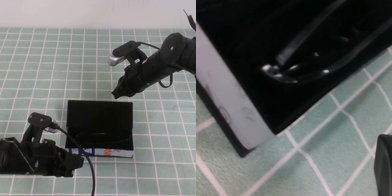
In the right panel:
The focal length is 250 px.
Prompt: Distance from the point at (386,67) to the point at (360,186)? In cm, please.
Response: I get 11.1cm.

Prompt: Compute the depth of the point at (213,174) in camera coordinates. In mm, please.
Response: That's 116mm.

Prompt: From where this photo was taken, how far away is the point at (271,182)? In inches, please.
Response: Around 5.1in.

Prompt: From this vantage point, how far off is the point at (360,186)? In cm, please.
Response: I'd say 15.7cm.

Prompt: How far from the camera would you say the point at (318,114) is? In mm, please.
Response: Depth: 160mm.

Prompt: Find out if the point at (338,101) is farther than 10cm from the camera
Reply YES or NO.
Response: YES

